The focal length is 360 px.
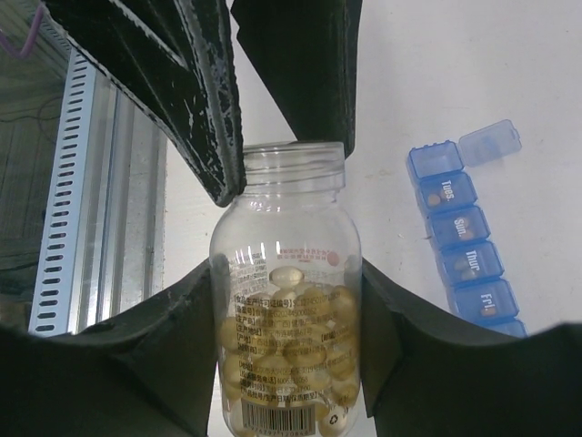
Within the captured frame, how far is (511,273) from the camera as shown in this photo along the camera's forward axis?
269 mm

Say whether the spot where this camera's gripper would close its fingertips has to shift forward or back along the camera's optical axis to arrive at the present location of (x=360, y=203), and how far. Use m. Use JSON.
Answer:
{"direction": "forward", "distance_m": 0.153}

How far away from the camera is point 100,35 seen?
10.0cm

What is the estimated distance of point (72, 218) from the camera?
33.9cm

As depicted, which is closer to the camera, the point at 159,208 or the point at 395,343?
the point at 395,343

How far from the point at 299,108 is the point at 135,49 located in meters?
0.06

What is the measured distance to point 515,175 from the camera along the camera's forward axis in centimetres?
29.1

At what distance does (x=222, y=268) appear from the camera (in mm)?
109

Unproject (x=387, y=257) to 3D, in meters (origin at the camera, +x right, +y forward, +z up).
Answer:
(0.077, 0.286, -0.029)

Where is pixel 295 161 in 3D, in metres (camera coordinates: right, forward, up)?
(0.001, 0.096, 0.016)

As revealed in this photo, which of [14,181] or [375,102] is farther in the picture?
[14,181]

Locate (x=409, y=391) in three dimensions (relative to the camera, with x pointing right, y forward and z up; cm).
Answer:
(2.4, 7.1, -3.4)

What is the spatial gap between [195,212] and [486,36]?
32.1cm

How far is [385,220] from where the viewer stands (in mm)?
296

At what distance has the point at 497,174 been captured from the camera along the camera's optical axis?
0.29 metres

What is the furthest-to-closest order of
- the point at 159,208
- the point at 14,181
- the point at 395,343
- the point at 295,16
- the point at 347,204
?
the point at 14,181, the point at 159,208, the point at 347,204, the point at 295,16, the point at 395,343

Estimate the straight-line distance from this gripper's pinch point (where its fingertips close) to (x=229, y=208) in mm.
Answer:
48

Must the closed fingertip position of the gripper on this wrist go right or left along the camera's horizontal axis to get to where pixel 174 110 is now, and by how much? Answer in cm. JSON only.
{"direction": "left", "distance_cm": 3.1}

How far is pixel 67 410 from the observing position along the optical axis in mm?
51

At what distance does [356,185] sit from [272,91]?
187 millimetres

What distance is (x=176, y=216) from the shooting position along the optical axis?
0.32 metres

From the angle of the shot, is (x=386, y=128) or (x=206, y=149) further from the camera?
(x=386, y=128)

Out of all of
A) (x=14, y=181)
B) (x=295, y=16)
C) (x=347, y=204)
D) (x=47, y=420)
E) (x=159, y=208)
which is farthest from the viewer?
(x=14, y=181)

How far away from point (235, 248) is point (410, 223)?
0.22m

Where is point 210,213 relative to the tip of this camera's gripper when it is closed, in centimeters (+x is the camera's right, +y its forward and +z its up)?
(-7.2, 16.7, 2.4)

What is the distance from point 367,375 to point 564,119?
31.1cm

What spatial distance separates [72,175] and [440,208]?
1.147ft
